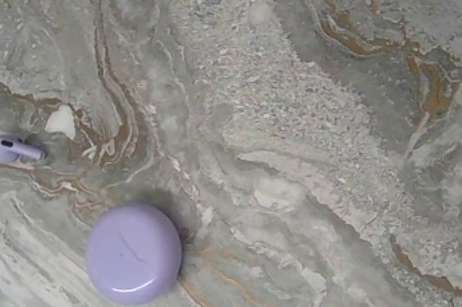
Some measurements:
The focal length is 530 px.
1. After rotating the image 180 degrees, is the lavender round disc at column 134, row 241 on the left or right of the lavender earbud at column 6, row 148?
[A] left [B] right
A
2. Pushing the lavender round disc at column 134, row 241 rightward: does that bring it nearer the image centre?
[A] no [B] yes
B
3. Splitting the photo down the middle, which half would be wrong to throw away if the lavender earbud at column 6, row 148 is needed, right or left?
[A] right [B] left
B
